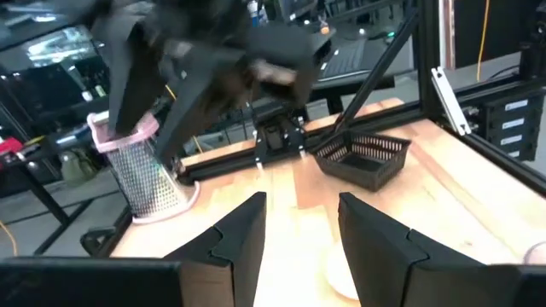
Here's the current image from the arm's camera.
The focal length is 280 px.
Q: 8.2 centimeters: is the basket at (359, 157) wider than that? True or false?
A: true
